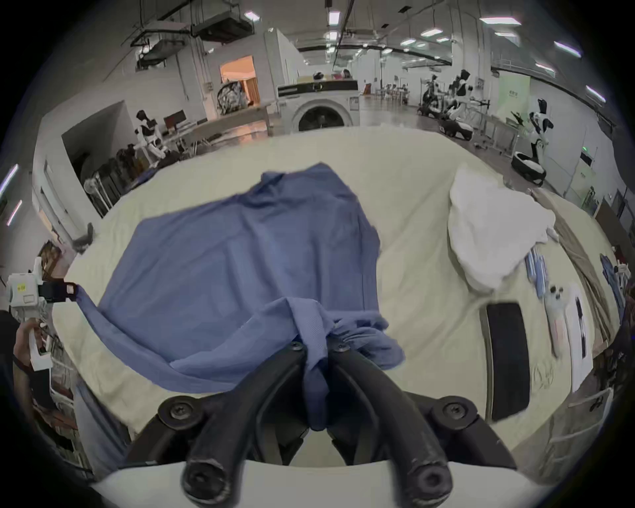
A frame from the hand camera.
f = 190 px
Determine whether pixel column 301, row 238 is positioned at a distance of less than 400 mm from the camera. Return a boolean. True
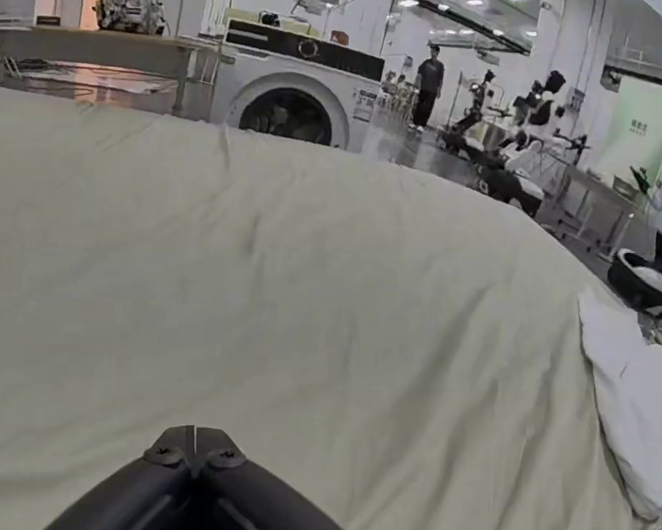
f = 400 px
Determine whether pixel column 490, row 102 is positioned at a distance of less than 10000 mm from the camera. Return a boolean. True
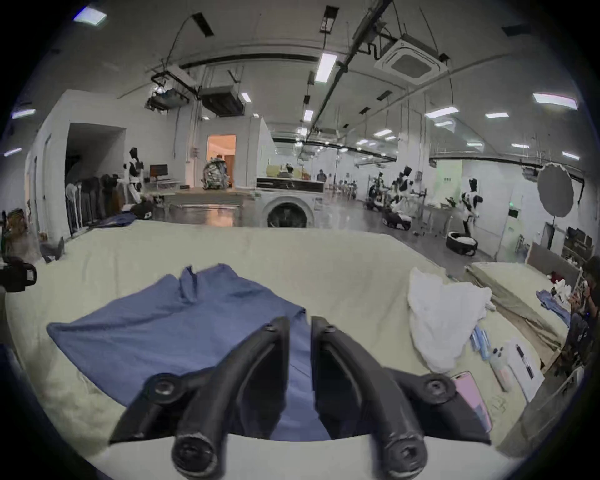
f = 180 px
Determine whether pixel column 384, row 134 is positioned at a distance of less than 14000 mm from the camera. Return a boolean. True
